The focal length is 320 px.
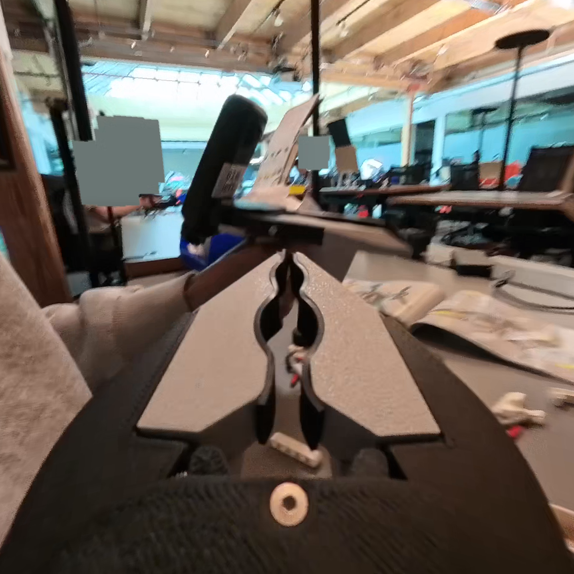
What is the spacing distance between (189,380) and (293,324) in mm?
355

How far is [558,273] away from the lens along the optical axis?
581 millimetres

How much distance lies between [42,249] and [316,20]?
1739 millimetres

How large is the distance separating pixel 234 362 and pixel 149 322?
0.242 meters

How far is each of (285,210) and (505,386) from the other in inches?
9.95

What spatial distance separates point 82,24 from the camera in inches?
187.61

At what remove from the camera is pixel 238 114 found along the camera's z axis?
0.244 metres

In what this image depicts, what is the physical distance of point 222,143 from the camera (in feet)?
0.823

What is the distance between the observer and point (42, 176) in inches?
84.98

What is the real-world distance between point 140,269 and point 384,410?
72.2 centimetres

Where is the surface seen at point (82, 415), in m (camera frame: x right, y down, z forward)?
(-0.043, 0.027, 0.068)

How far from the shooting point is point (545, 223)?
1624 mm

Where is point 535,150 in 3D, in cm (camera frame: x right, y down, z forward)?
(180.0, -98.4, 228.7)

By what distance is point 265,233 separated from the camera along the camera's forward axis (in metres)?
0.233

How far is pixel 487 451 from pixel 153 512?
0.195ft

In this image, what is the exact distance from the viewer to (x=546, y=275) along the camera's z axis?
57.7 centimetres

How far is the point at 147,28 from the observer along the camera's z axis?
471.7 cm

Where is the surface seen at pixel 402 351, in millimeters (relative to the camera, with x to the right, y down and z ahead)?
(30, 17, 83)
